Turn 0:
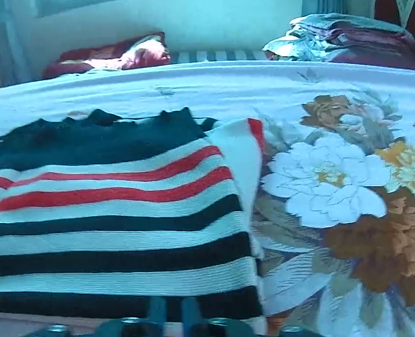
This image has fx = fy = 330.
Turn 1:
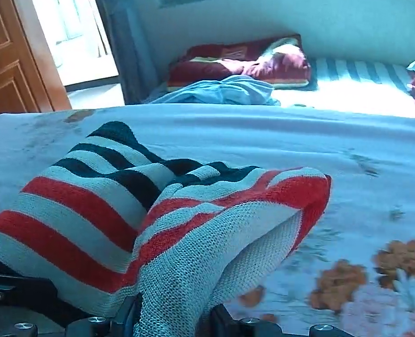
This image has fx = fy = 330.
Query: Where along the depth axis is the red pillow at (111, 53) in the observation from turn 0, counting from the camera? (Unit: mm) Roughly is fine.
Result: 1687 mm.
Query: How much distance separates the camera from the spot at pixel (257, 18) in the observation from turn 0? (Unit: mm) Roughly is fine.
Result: 1821 mm.
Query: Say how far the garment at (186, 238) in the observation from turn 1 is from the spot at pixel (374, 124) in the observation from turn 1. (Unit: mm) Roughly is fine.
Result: 407 mm.
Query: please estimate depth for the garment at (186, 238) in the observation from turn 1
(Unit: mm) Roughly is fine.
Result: 121 mm.
